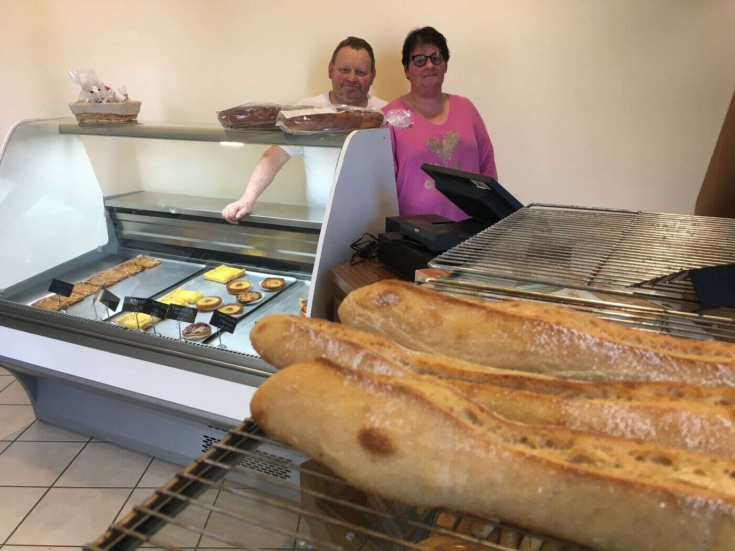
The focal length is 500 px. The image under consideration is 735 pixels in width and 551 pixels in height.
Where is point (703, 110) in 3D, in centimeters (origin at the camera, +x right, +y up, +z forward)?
(216, 106, 322)

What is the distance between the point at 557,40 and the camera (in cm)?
340

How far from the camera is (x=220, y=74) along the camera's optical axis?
4035 mm

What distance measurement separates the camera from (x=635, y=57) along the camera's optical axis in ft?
10.8

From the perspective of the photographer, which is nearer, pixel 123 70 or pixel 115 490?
pixel 115 490

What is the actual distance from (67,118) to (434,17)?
2488mm

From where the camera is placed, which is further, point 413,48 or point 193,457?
point 413,48

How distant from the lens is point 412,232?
1.82m

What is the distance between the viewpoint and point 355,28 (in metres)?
3.71

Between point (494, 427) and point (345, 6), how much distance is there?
3.81m

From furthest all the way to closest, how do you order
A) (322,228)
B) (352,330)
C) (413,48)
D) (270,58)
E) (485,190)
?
1. (270,58)
2. (413,48)
3. (322,228)
4. (485,190)
5. (352,330)

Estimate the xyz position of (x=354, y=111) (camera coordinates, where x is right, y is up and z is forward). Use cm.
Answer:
(-6, 72, 221)

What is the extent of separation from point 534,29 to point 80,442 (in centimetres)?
387

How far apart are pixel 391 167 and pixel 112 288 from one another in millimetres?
1597

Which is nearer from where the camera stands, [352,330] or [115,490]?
[352,330]

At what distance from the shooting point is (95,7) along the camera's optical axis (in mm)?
4117

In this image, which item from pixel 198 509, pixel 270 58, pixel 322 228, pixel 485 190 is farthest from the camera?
pixel 270 58

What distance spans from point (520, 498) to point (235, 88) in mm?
4133

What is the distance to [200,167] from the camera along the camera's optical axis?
2576 mm

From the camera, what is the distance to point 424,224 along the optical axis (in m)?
1.82

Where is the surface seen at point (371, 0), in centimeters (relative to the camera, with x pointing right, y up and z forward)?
(3, 199, 362)

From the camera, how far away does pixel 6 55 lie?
4438 mm

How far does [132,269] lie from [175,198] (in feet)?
1.51
